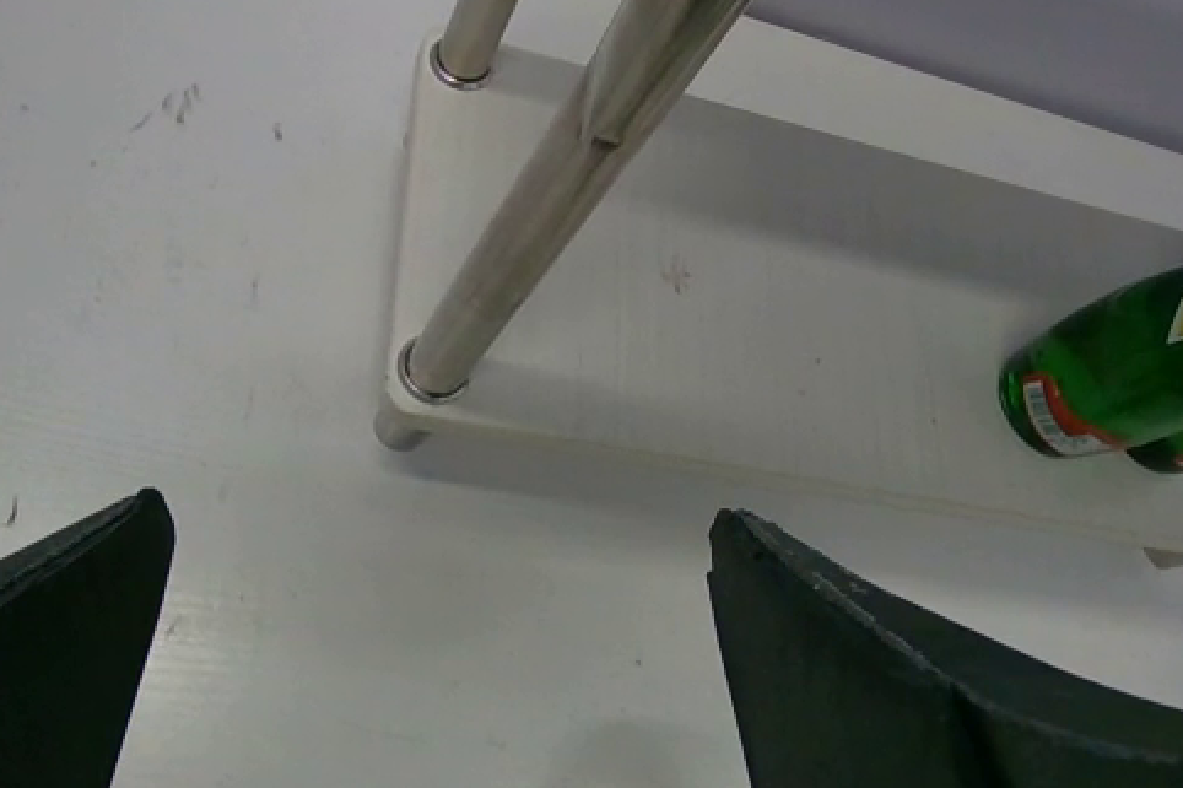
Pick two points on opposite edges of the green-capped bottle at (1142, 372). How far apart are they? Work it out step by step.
True size: about 6.7 cm
Endpoints: (1114, 293), (1166, 436)
Size in the image = sqrt((1166 - 1114)^2 + (436 - 293)^2) = 152 px
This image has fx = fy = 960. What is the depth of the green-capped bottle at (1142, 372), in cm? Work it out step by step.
Depth = focal length * true size / size in the image = 960 * 6.7 / 152 = 42.3 cm
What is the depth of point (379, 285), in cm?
46.9
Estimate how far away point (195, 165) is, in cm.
46.3
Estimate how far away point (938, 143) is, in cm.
62.7
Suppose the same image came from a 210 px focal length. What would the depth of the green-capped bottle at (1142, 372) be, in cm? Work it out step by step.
Depth = focal length * true size / size in the image = 210 * 6.7 / 152 = 9.3 cm
